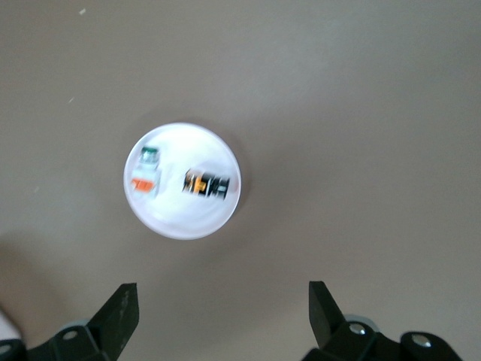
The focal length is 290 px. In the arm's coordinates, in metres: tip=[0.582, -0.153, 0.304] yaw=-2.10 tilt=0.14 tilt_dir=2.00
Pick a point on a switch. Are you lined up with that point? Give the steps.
Switch: at (207, 184)
Spot straight below the gripper: (249, 174)
Error right in the image ≈ -0.062 m
Error up in the image ≈ -0.009 m
Image right, in the arm's axes = (cos(yaw), sin(yaw)) = (cos(-2.10), sin(-2.10)) = (-0.505, -0.863)
Image up, in the arm's axes = (-sin(yaw), cos(yaw)) = (0.863, -0.505)
Move = error right · image right + error up · image up = -0.062 · (-0.505, -0.863) + (-0.009) · (0.863, -0.505) = (0.024, 0.058) m
New position = tip + move = (0.582, -0.153) + (0.024, 0.058) = (0.606, -0.095) m
Length of the move = √(0.024² + 0.058²) = 0.063 m
Lined up (within 0.02 m)? 0.063 ≥ 0.02, so no
